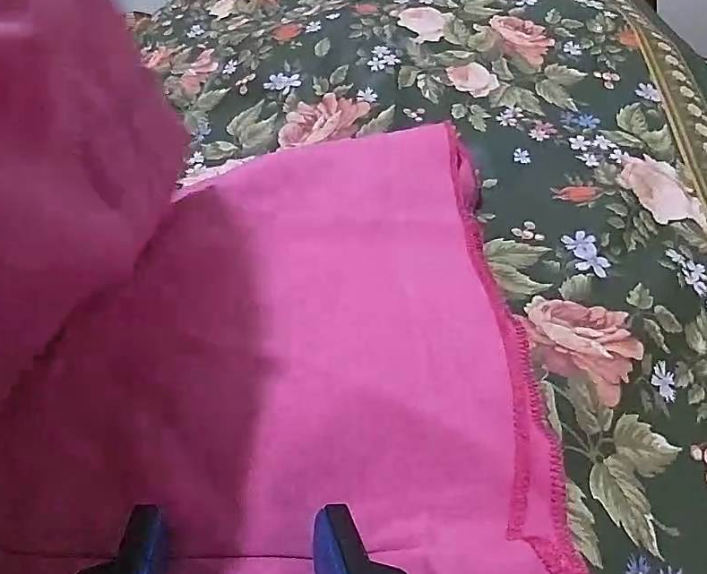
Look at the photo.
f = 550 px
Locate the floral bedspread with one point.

x=652, y=299

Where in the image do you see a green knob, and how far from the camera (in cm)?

No green knob in this image

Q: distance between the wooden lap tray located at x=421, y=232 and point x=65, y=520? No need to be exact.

Not in frame

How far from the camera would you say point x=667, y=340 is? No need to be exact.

20 centimetres

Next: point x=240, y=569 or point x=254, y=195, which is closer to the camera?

Point x=240, y=569

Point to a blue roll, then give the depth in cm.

No blue roll in view

